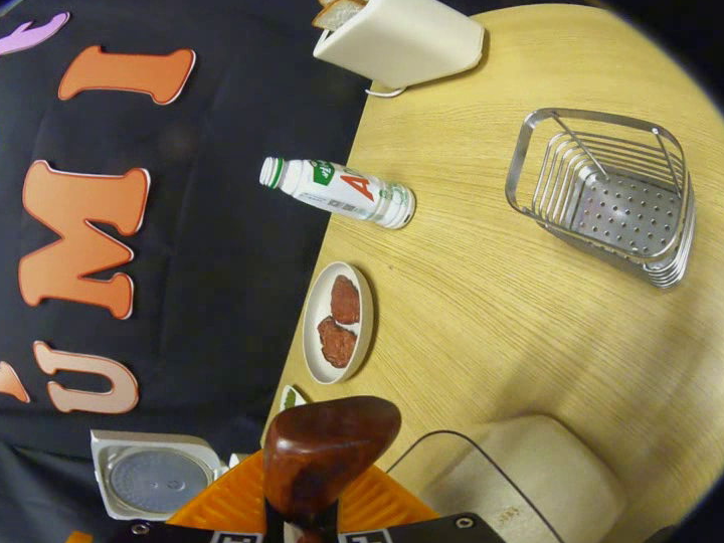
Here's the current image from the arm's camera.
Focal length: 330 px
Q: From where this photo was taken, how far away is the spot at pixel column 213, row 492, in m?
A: 0.077 m.
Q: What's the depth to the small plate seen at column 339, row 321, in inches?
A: Roughly 20.5 in.
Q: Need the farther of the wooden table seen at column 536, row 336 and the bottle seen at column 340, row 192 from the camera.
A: The bottle, I'd say.
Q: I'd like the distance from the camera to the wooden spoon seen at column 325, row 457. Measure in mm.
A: Estimated at 67 mm.
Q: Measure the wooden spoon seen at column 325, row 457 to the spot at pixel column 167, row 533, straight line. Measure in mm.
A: Just about 52 mm.
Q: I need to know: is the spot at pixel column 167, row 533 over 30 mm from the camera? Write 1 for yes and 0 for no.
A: 1
